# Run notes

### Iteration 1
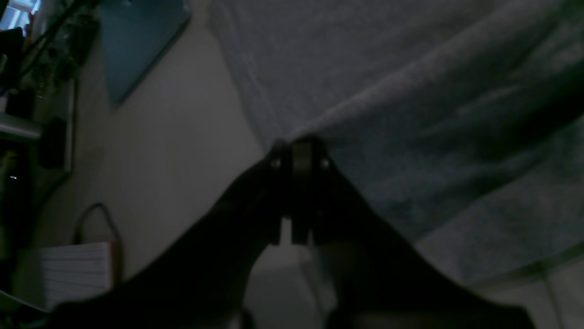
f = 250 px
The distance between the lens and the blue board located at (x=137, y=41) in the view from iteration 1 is 14.6 inches.

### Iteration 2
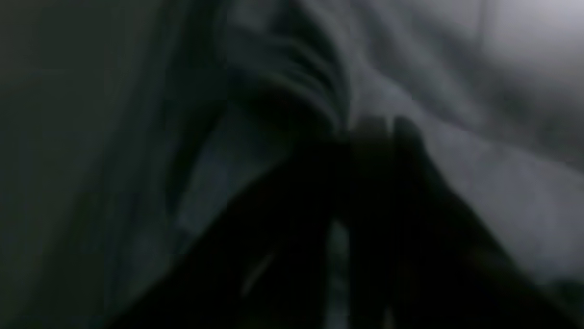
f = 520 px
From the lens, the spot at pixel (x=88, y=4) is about 5.9 inches away.
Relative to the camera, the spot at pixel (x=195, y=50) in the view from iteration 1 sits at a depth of 12.0 inches.
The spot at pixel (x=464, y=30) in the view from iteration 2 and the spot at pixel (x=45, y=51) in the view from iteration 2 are 5.6 inches apart.
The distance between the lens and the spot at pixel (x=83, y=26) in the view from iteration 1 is 18.3 inches.
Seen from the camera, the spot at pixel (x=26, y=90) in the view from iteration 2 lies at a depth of 5.7 inches.
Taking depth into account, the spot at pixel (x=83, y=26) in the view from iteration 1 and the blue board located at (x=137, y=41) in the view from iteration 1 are 8.1 inches apart.
